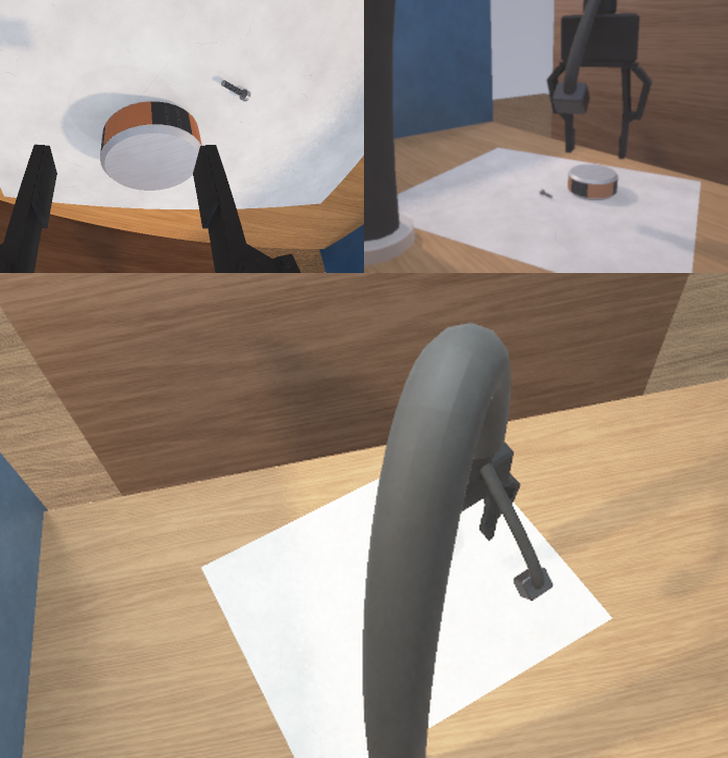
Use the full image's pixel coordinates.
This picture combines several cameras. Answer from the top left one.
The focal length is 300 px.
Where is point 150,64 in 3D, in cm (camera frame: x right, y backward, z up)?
(-2.2, -20.8, 5.2)

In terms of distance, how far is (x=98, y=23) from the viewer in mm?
178

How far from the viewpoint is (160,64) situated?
20.9 cm

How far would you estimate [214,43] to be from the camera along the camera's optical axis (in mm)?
202

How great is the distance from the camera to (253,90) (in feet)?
0.785

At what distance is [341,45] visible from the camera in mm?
215

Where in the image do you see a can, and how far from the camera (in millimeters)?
(150, 146), 221 millimeters

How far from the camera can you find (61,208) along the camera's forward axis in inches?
13.71

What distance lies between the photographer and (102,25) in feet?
0.590

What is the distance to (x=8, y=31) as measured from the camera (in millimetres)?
169

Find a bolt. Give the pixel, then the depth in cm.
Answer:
[236, 90], 22.8 cm
